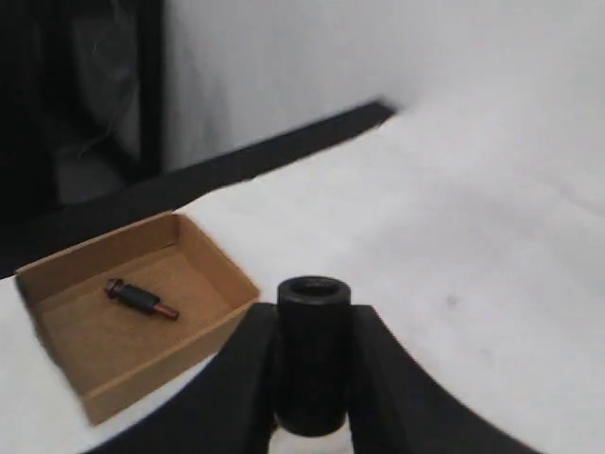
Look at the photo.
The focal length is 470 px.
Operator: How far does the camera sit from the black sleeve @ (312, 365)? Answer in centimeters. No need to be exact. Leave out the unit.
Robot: 10
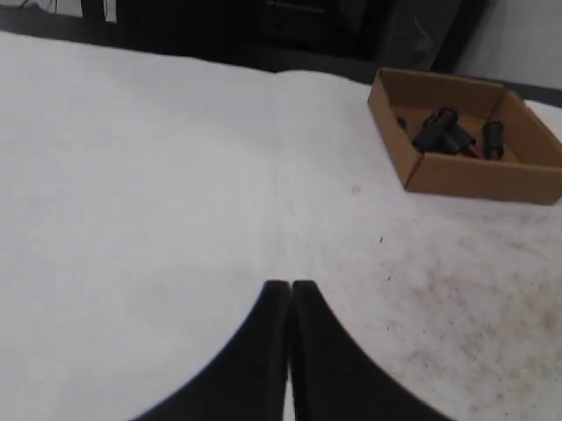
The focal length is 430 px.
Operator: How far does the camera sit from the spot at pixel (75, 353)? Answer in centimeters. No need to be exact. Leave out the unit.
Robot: 22
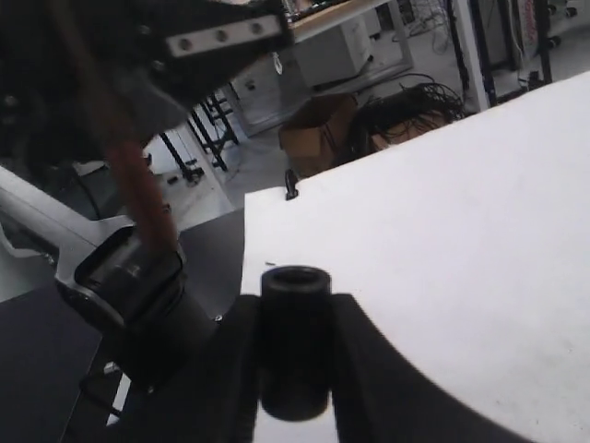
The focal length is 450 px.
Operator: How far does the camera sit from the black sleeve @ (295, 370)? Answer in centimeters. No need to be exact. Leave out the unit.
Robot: 10
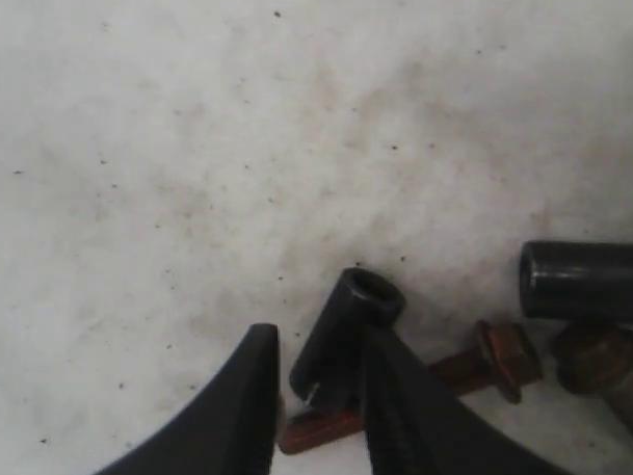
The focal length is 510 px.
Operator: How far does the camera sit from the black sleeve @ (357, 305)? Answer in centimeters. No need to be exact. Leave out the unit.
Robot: 12
